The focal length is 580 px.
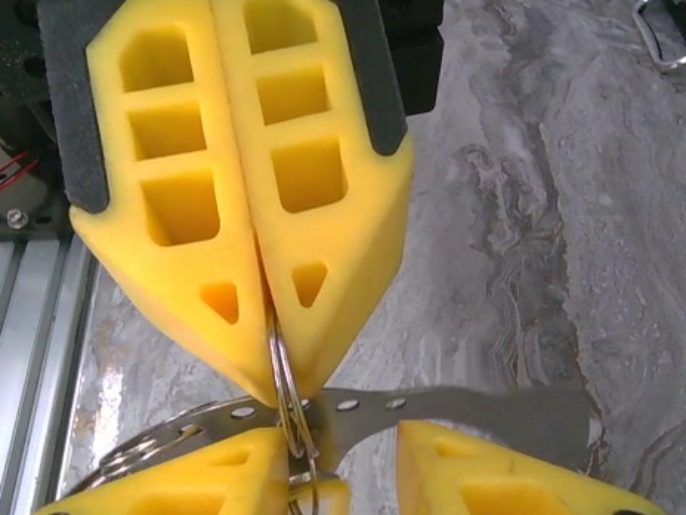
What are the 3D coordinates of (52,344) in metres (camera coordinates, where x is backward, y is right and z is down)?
(-0.350, -0.177, 0.053)

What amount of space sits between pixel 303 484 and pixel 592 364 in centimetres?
30.6

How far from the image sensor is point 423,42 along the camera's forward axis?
0.139 meters

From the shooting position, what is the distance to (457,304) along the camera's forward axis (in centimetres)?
37.7

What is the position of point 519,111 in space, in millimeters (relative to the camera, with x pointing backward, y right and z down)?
(-479, 148, -122)

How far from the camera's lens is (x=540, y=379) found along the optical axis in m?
0.351

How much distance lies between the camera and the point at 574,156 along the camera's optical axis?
1.489ft

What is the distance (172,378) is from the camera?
0.340 metres

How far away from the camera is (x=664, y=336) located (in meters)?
0.370

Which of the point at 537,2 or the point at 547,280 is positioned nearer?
the point at 547,280

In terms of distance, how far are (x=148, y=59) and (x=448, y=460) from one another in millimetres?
75

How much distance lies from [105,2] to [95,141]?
0.079 ft

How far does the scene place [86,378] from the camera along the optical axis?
33.8cm

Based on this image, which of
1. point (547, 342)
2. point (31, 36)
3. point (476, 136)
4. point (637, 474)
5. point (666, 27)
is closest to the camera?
point (31, 36)

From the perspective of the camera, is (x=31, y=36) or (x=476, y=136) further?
(x=476, y=136)

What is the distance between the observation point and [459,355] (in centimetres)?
35.7

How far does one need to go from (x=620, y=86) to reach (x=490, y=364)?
0.304m
